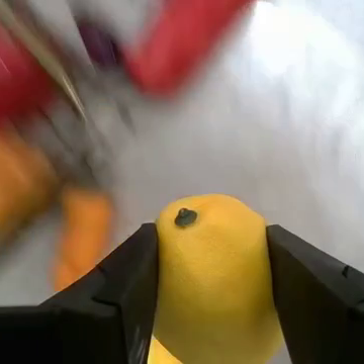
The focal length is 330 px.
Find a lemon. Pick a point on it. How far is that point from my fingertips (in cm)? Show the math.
Where the fingertips would meet: at (209, 239), depth ≈ 10.9 cm
Lemon: at (211, 265), depth ≈ 9.0 cm
Forward = object depth - fingertip depth = 9.0 - 10.9 = -1.9 cm
Right of the fingertips ≈ -0.1 cm
Down from the fingertips ≈ 0.4 cm
Distance = √(forward² + right² + down²) = √((-1.9)² + (-0.1)² + 0.4²) = 1.9 cm
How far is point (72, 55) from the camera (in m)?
0.238
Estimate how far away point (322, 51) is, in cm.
20.4
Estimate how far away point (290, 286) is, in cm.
8.4
